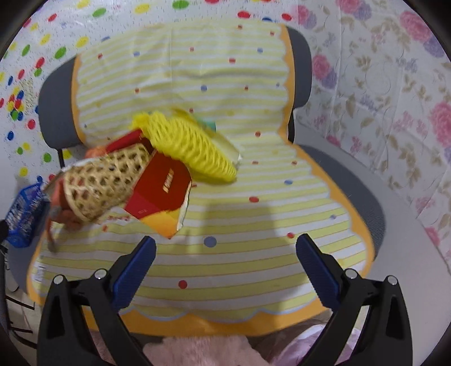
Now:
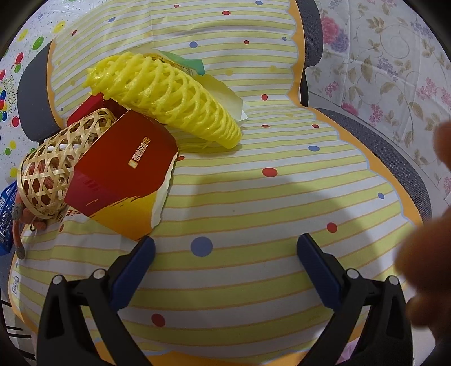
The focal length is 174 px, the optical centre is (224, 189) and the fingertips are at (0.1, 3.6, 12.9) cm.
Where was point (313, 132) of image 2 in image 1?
[290, 169]
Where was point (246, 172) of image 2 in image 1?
[238, 199]
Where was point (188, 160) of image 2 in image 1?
[199, 188]
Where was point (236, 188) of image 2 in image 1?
[231, 208]
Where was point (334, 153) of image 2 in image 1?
[303, 185]
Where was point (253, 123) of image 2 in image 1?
[246, 160]
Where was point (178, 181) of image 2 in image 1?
[193, 202]
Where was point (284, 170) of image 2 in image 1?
[264, 198]
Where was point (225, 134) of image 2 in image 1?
[225, 175]
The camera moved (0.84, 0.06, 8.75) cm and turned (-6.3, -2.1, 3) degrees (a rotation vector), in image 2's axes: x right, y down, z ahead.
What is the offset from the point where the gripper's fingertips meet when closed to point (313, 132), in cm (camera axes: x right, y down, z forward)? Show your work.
Match in image 1: (290, 169)
Lens distortion: too large to triangulate
Depth by eye ≈ 21.8 cm
Right of the camera ≈ 12.7 cm
Down from the camera ≈ -8.2 cm
From the fingertips = (right, down, depth) - fingertips = (12.7, -8.2, 21.8) - (0.1, 3.6, 12.9) = (12.6, -11.8, 8.9) cm
Between the fingers? no
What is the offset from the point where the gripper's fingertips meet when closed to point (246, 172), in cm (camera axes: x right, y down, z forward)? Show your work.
Match in image 1: (238, 199)
Lens distortion: small
Without the rotation = (238, 199) rotated by (6.3, 2.1, -3) degrees = (244, 179)
Disparity in y = 179 - 172 = 7 px, too small to triangulate
Depth by eye ≈ 16.6 cm
Right of the camera = (x - centre x) × depth / focal length = (246 - 224) × 16.6 / 174 = 2.1 cm
Down from the camera = (y - centre y) × depth / focal length = (172 - 189) × 16.6 / 174 = -1.6 cm
From the fingertips = (right, down, depth) - fingertips = (2.1, -1.6, 16.6) - (0.1, 3.6, 12.9) = (2.0, -5.2, 3.7) cm
Between the fingers? no
